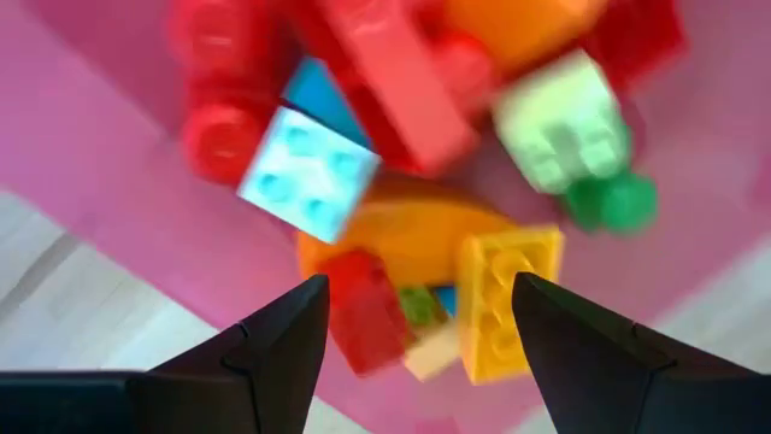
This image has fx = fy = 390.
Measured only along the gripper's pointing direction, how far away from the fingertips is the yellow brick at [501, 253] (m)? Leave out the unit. 0.031
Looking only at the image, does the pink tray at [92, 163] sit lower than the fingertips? no
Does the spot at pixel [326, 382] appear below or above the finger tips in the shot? below
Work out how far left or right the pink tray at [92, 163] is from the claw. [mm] left by 128
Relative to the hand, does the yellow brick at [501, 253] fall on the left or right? right
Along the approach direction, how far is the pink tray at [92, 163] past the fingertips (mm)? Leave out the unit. 54
